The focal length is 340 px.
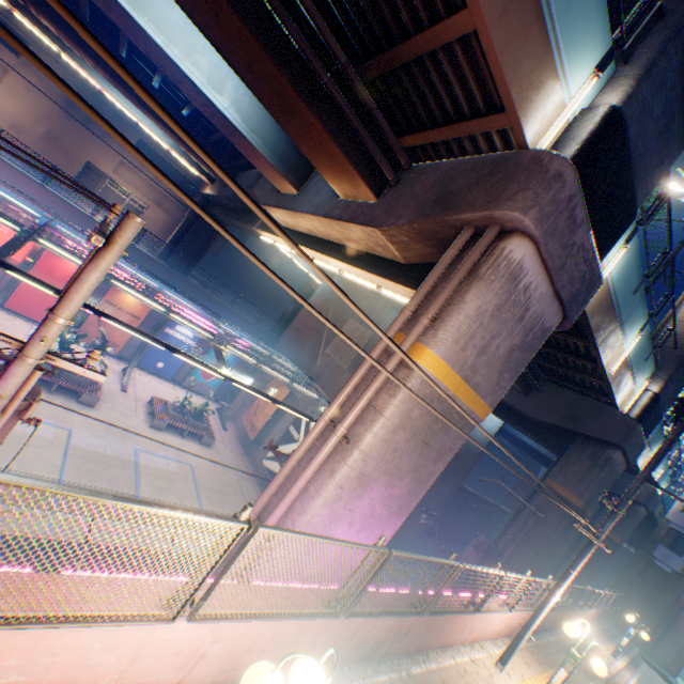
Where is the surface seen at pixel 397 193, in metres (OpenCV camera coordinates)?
(1.41, -3.78, 8.73)

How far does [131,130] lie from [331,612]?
148 ft

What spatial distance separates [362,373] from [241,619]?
427 centimetres

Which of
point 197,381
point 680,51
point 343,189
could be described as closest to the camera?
point 680,51

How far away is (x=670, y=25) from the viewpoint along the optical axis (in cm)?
653

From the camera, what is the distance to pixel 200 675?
3877mm

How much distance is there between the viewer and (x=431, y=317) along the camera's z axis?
650cm

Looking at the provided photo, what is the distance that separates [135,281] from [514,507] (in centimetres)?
6157

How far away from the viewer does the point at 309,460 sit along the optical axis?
7.10m

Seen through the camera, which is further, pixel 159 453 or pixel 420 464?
pixel 159 453

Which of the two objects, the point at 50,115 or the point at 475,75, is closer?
the point at 475,75

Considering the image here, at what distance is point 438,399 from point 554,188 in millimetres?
4410

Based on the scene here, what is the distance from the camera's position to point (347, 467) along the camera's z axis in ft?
21.4

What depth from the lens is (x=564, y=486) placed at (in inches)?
607

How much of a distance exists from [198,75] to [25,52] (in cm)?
1218

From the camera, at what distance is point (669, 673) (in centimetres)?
2234

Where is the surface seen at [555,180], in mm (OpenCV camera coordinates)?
(3816, -2898, 6121)

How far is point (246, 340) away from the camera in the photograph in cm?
2012

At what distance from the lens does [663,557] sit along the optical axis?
1006 inches

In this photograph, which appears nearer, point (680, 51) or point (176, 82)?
point (680, 51)

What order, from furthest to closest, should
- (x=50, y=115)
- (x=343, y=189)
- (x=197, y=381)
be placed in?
(x=50, y=115) > (x=197, y=381) > (x=343, y=189)

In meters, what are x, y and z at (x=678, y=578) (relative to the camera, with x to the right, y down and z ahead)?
(23.43, 16.50, 23.84)

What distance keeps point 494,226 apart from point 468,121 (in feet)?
7.49
